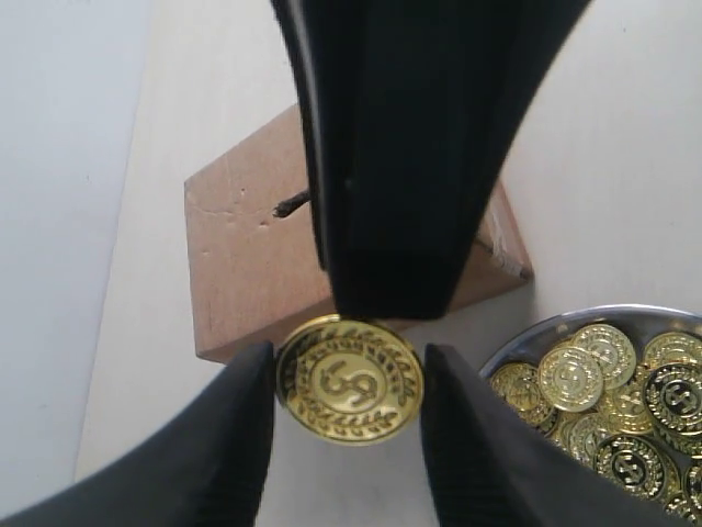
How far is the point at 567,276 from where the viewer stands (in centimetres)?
32.1

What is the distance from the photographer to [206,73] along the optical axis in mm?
611

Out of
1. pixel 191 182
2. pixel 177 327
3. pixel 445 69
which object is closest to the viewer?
pixel 445 69

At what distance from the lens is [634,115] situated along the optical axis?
32.2 centimetres

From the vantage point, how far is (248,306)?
1.053 ft

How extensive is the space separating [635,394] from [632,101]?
170 millimetres

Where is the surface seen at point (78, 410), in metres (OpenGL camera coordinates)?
(-0.286, -0.180, -0.576)

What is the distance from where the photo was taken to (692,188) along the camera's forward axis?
0.966 ft

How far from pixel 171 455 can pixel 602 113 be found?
1.093ft

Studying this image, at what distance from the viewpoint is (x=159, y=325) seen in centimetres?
54.1

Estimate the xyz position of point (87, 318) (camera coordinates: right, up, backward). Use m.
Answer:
(-0.288, -0.087, -0.599)

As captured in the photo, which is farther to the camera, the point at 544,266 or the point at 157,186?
the point at 157,186

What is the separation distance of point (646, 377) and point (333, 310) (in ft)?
0.528

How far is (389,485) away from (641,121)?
272 millimetres

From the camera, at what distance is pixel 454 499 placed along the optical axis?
3.65 inches

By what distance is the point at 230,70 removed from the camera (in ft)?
1.916

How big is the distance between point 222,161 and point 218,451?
0.321 meters

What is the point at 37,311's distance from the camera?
0.555 meters

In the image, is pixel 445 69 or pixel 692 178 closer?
pixel 445 69

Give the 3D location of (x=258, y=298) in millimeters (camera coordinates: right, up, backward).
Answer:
(-54, -35, -319)

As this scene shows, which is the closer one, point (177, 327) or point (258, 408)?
point (258, 408)

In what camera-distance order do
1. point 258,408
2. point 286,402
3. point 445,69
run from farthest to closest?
point 286,402 > point 258,408 > point 445,69

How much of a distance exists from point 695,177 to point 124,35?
0.659 metres
